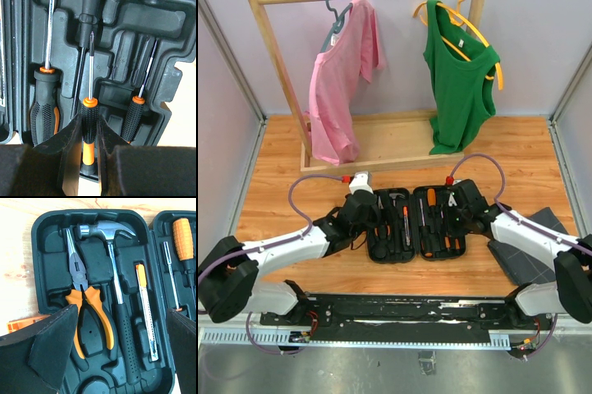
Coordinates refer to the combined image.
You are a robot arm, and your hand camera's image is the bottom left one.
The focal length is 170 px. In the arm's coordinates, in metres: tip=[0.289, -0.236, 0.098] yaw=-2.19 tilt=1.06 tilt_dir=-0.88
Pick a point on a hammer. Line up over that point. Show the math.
Hammer: at (110, 230)
Where the gripper would land: (101, 311)
Gap right in the image: about 0.007 m
Gap up in the image: about 0.100 m
Image right, in the arm's axes = (cos(yaw), sin(yaw)) = (cos(-2.19), sin(-2.19)) = (-0.580, -0.814)
Image up, in the arm's axes = (-sin(yaw), cos(yaw)) = (0.814, -0.580)
Move = gap right * image right + gap up * image up = 0.007 * (-0.580, -0.814) + 0.100 * (0.814, -0.580) = (0.077, -0.064) m
Goal = tip + move = (0.289, -0.236) + (0.077, -0.064) = (0.366, -0.300) m
Length of the move = sqrt(0.077^2 + (-0.064)^2) = 0.100 m
Already lined up (within 0.02 m)? 0.100 >= 0.02, so no
